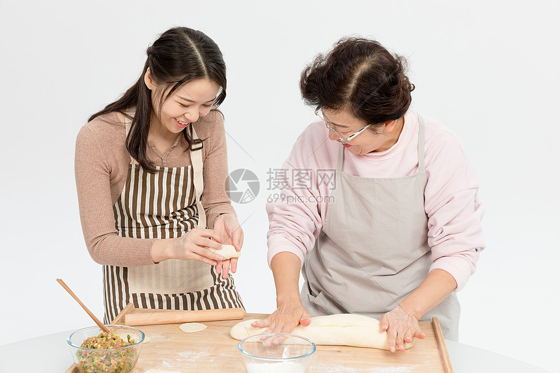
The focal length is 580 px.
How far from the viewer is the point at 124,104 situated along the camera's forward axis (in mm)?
1995

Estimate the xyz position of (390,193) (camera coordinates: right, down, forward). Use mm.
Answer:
(356, 21, 1859)

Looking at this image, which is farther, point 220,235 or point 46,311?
point 46,311

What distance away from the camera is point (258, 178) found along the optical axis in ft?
6.96

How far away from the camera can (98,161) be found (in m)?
1.87

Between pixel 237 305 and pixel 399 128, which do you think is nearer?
pixel 399 128

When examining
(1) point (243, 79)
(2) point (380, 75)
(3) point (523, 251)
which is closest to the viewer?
(2) point (380, 75)

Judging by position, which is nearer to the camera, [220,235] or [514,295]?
[220,235]

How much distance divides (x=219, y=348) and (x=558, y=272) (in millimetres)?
3051

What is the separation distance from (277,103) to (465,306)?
185 centimetres

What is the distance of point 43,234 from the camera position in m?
4.27

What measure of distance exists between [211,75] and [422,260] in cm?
93

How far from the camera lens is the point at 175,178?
6.74 feet

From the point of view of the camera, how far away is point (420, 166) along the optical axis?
184 centimetres

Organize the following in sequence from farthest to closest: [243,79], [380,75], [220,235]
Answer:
1. [243,79]
2. [220,235]
3. [380,75]

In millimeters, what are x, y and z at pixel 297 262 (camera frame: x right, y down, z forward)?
(58, 246, 1860)

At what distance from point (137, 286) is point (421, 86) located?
8.53 feet

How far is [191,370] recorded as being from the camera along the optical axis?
1440mm

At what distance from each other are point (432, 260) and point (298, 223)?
0.45 meters

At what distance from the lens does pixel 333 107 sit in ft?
5.57

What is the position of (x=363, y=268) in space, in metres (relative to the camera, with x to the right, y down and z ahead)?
(0.28, 0.28, 1.94)

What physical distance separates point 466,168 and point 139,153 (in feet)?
3.51

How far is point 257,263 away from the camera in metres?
3.99
